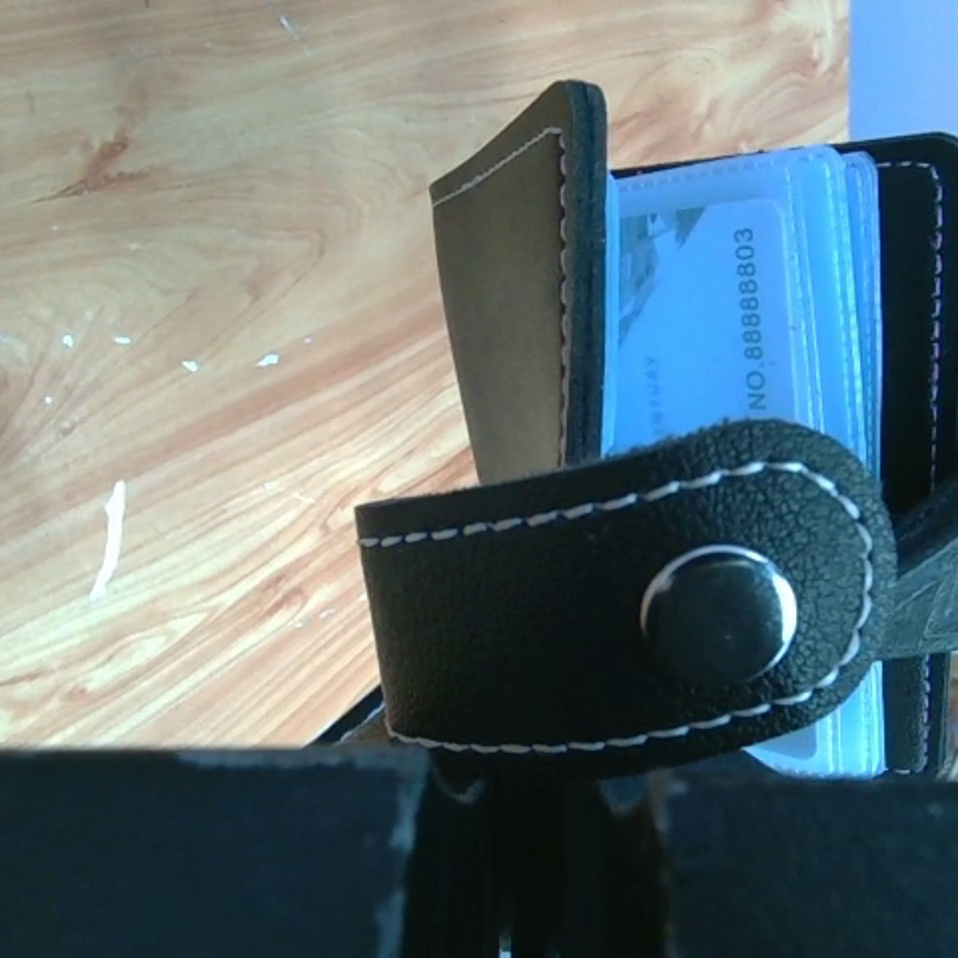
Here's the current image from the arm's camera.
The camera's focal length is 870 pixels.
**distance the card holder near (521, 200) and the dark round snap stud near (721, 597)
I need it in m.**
0.060 m

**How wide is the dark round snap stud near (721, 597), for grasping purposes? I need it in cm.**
1.3 cm

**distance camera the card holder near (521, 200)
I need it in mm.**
107 mm

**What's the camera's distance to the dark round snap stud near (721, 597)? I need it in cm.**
7.1 cm

